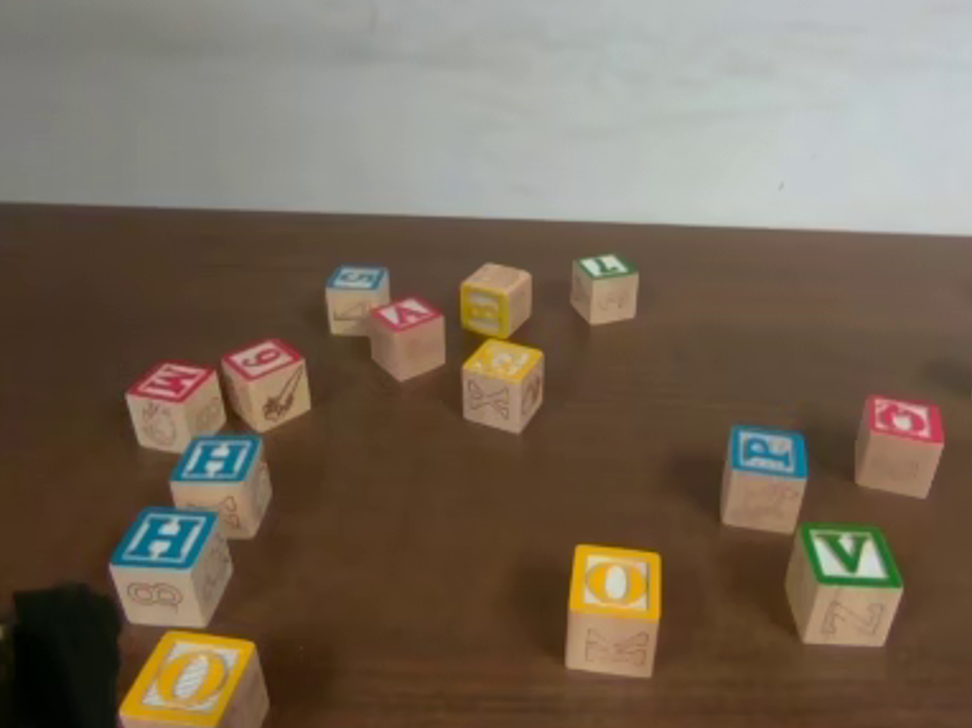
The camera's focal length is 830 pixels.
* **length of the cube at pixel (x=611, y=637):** 1.7 inches
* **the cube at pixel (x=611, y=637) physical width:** 1.1 inches
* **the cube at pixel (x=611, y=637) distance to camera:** 11.1 inches
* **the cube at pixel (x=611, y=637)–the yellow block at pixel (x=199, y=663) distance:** 5.3 inches
